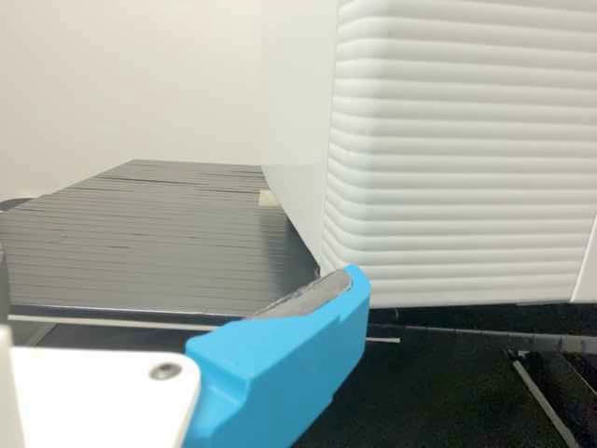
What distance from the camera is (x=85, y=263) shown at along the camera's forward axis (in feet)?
1.14

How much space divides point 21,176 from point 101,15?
395 mm

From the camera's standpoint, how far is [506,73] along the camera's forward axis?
17.6cm

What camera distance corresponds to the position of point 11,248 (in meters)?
0.37

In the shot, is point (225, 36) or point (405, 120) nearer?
point (405, 120)

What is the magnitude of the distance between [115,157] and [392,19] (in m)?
0.85

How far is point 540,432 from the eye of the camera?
400mm

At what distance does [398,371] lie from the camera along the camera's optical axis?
19.09 inches

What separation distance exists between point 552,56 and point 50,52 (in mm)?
935

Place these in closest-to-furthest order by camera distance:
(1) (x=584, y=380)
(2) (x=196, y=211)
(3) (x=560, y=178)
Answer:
(3) (x=560, y=178) < (1) (x=584, y=380) < (2) (x=196, y=211)

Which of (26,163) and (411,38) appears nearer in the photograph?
(411,38)

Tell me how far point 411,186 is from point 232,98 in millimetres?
724

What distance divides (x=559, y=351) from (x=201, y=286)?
0.25 metres

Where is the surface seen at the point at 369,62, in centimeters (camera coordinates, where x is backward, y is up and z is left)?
(-17.0, 6.5, -2.9)

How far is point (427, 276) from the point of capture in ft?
0.68

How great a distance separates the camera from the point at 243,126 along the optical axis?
865mm

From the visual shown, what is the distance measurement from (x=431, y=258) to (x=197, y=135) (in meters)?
0.75

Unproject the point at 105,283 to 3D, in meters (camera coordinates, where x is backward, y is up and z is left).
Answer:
(-0.315, -0.045, 0.143)

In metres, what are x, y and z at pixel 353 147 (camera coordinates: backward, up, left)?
(-0.185, 0.033, -0.024)

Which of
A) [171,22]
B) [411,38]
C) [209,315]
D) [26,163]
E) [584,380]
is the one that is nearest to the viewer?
[411,38]

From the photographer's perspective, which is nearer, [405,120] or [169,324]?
[405,120]

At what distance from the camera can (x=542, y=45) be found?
17.4cm

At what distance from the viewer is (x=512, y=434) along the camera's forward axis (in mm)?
399
